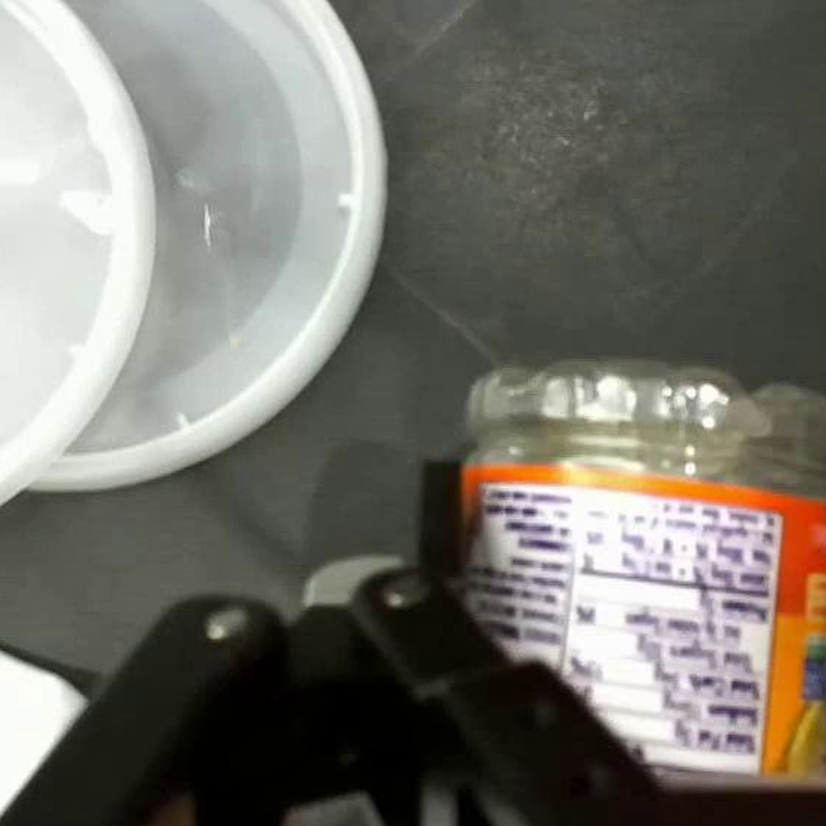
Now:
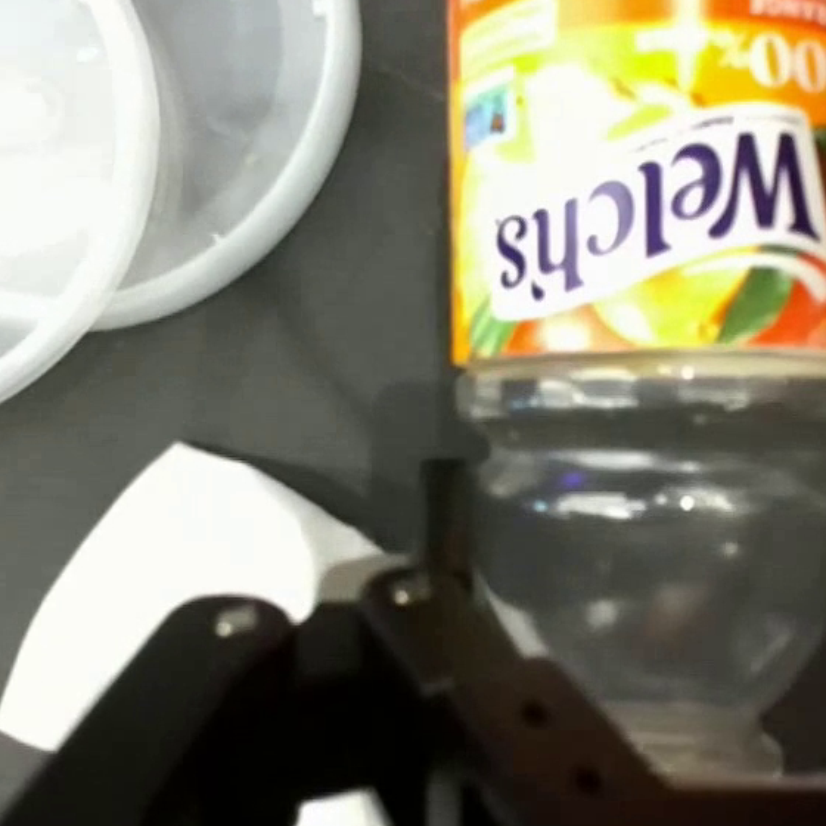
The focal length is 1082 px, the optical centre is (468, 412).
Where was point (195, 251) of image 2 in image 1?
[156, 428]
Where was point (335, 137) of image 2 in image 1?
[333, 338]
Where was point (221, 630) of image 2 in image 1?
on the gripper
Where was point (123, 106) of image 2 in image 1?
[113, 261]
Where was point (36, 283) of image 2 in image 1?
out of view
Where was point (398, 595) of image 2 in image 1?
on the gripper
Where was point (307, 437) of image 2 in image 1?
hidden
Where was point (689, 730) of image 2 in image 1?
out of view
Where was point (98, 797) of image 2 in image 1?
on the gripper
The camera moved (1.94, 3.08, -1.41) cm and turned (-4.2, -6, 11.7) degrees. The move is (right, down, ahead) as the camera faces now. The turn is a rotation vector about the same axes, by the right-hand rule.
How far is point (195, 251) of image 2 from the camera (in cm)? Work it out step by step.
In image 1: (156, 428)
Lens distortion: small
Without the rotation = (156, 428) rotated by (4.2, 6, -11.7) degrees = (276, 400)
Shift in y = 400 - 251 = 149 px
Pixels from centre = 400 - 412 = -12 px
Depth = (focal length * move down - pixels from centre * move ahead) / shift = (1082 * 3.08 - (-12) * (-1.41)) / 149 = (3332.56 - 16.92) / 149 = 3315.64 / 149 = 22.3 cm
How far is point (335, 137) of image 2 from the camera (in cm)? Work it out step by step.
In image 1: (333, 338)
Lens distortion: small
Without the rotation = (333, 338) rotated by (4.2, 6, -11.7) degrees = (426, 277)
Shift in y = 277 - 137 = 140 px
Pixels from centre = 277 - 412 = -135 px
Depth = (focal length * move down - pixels from centre * move ahead) / shift = (1082 * 3.08 - (-135) * (-1.41)) / 140 = (3332.56 - 190.35) / 140 = 3142.21 / 140 = 22.4 cm
